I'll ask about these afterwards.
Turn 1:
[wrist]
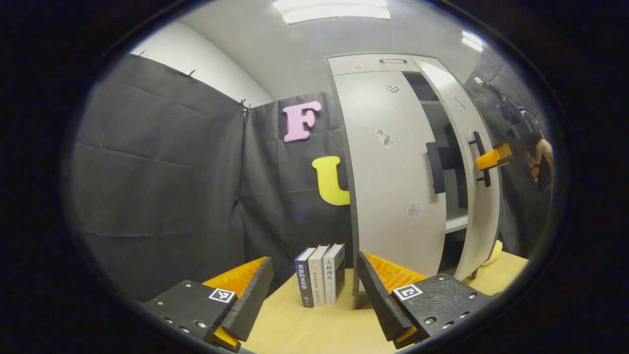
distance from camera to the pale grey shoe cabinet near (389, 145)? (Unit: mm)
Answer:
400
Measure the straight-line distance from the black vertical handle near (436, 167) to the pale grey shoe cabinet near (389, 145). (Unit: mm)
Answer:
143
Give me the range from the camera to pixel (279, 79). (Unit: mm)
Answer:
1960
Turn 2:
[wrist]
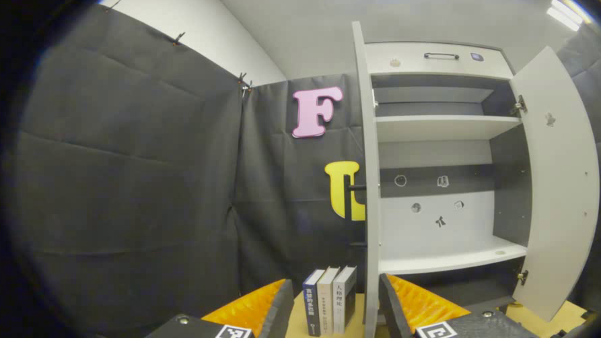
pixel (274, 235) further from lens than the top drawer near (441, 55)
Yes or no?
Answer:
Yes
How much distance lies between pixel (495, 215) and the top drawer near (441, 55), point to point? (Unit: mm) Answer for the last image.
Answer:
650
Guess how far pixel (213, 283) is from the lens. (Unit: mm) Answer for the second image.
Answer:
888
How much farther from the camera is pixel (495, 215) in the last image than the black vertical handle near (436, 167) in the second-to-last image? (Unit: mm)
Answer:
201
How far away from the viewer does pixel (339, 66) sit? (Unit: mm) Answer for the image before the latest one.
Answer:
480
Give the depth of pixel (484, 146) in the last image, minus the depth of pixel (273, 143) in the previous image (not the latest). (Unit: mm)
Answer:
-518
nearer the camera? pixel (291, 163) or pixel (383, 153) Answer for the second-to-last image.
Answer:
pixel (383, 153)
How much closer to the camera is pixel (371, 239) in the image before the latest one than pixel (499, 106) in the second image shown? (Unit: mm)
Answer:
69
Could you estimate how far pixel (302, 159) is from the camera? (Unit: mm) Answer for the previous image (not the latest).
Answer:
1033
